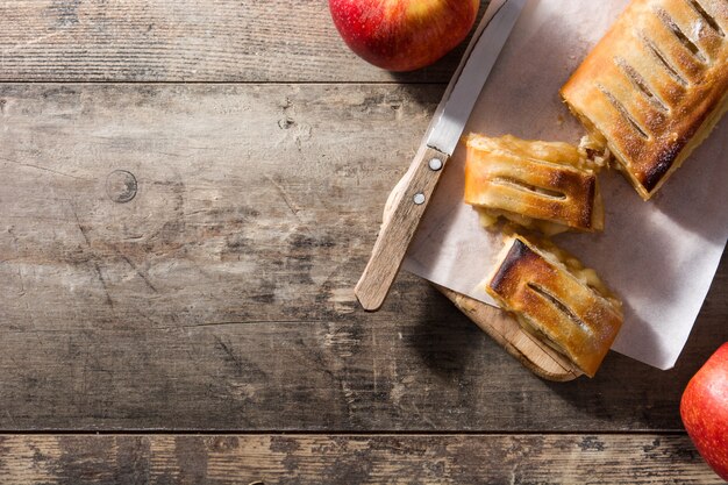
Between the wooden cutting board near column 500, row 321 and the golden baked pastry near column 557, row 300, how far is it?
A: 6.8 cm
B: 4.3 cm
B
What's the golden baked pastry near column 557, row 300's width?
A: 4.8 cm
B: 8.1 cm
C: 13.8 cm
A
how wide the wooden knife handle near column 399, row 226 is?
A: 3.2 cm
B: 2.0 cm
B
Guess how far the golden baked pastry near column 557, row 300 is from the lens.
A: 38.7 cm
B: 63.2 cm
B
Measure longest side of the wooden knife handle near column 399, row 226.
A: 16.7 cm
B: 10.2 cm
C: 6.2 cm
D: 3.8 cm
B
